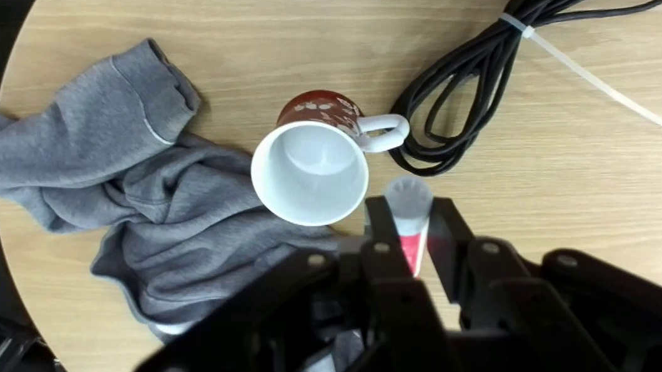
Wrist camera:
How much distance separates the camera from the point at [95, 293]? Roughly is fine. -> 0.56m.
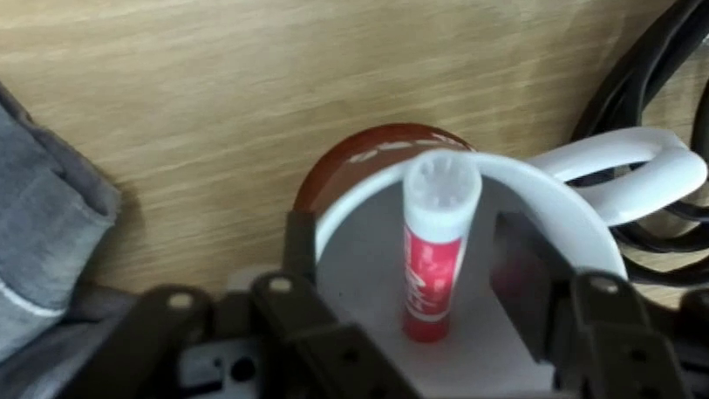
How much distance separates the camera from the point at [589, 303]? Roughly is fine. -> 0.12m.
